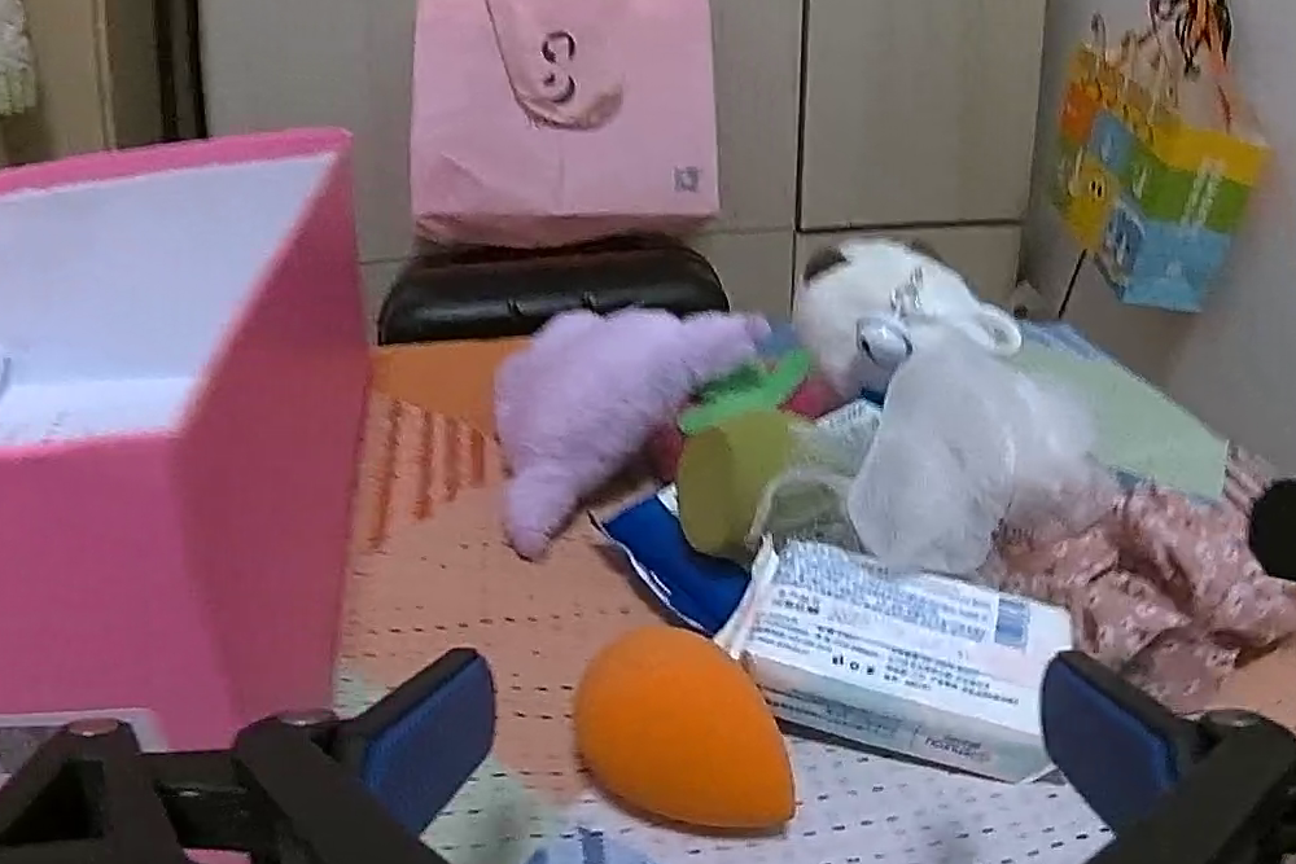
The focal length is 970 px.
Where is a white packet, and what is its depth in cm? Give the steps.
Position in the image: (905, 662)
Endpoints: (874, 750), (922, 576)
Apparent size = √((922 − 874)² + (750 − 576)²) = 180 px
True size ≈ 4.4 cm
Depth = focal length × true size / apparent size = 970 × 4.4 / 180 = 23.7 cm
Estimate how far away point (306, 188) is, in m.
0.360
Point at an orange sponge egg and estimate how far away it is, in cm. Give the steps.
Position in the image: (687, 729)
Endpoints: (574, 730), (780, 730)
Apparent size = 780 − 574 = 206 px
True size ≈ 4.4 cm
Depth = focal length × true size / apparent size = 970 × 4.4 / 206 = 20.7 cm
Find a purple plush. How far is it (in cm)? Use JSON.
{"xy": [607, 409], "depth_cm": 30.3}
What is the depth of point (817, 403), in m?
0.342
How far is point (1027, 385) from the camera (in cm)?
24.6
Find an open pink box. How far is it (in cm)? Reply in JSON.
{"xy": [36, 468], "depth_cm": 11.6}
